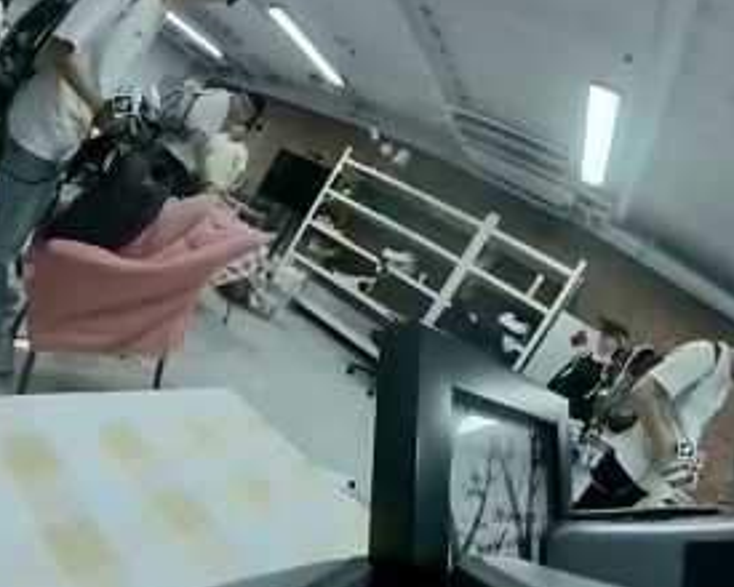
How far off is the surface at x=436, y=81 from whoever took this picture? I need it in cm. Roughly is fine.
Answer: The surface at x=436, y=81 sits about 364 cm away.
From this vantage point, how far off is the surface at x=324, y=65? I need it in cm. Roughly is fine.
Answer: Maybe 427 cm.
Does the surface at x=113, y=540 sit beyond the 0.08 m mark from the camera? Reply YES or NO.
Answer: YES
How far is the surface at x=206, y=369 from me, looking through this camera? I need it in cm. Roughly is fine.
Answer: The depth is 221 cm.
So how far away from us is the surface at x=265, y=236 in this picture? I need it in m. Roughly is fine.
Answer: The surface at x=265, y=236 sits about 1.47 m away.
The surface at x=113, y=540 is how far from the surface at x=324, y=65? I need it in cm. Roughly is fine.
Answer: Somewhere around 487 cm.
